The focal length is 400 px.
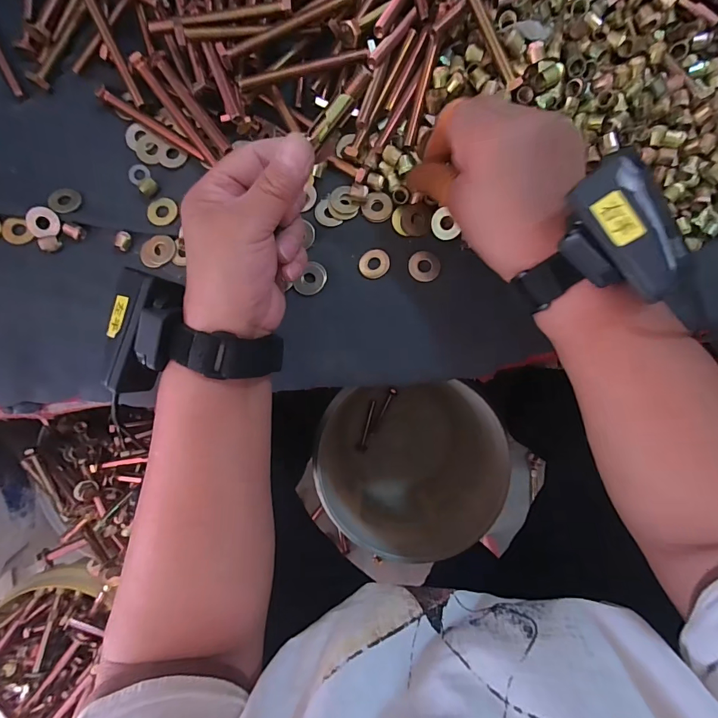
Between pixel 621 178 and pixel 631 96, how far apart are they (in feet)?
0.510

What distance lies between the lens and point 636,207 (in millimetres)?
188

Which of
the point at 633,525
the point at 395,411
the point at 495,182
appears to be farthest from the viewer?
the point at 395,411

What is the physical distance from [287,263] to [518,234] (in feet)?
0.457

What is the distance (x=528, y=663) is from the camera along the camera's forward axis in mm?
217

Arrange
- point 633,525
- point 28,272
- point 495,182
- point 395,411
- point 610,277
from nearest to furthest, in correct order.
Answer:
point 610,277, point 495,182, point 633,525, point 28,272, point 395,411

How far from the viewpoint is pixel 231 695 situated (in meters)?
0.228

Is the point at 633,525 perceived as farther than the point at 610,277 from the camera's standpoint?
Yes

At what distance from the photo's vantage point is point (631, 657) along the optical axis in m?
0.219

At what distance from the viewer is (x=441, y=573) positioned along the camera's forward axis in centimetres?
60.9

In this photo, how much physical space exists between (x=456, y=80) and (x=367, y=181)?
0.093 m

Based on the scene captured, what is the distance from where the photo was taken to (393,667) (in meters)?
0.251

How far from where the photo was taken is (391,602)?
0.958 ft

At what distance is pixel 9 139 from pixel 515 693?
534 millimetres

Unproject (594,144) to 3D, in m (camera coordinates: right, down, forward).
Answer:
(0.168, -0.153, 0.286)

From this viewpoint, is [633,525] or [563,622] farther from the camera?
[633,525]

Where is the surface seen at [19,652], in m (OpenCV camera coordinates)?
(-0.429, 0.371, 0.508)

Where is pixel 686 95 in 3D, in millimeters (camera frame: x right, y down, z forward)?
(238, -191, 291)

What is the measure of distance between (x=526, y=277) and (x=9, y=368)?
1.279ft

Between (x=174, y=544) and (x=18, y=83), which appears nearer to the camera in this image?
(x=174, y=544)

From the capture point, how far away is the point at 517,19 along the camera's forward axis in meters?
0.281

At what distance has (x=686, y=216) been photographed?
305 millimetres

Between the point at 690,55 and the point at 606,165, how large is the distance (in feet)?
0.726
